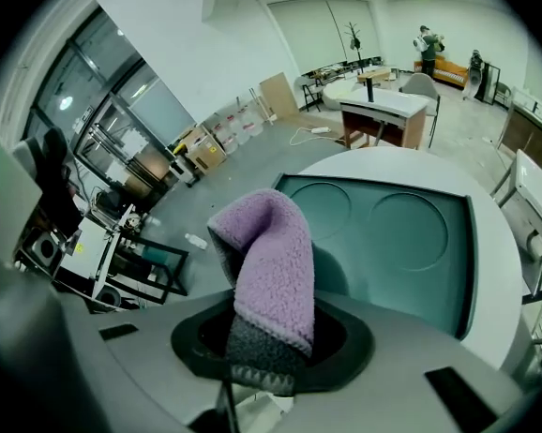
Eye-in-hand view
Question: What is the depth value of the surface at x=229, y=134? Give it in feet. Tell me briefly.
Answer: The camera is 7.5 feet from the surface at x=229, y=134.

Question: Give the depth of the surface at x=157, y=180 relative to the camera. Give it in feet. Tell me briefly.
Answer: Its depth is about 9.4 feet.

Question: From the camera's point of view, is the surface at x=322, y=124 more than 10 feet away?
Answer: No.

